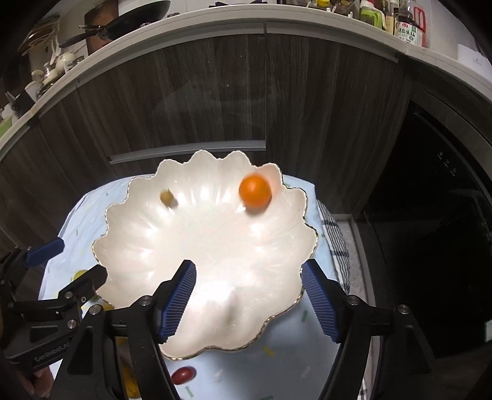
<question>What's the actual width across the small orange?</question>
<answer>Looks like 4.2 centimeters.</answer>
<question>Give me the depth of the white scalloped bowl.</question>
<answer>The white scalloped bowl sits about 24.6 centimeters away.</answer>
